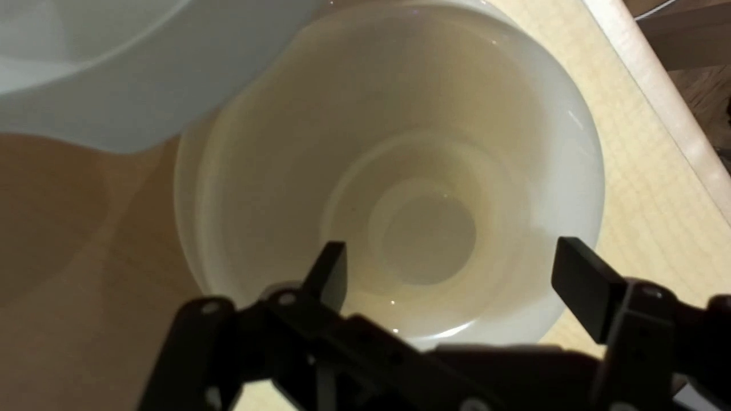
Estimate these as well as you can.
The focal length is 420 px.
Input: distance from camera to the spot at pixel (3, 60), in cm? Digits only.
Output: 15.5
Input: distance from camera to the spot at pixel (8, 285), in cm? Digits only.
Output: 18.6
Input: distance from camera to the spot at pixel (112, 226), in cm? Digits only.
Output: 18.8
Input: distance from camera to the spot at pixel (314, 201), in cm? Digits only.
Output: 20.6
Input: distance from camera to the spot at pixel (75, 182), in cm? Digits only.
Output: 18.0
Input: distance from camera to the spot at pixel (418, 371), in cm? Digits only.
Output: 7.9
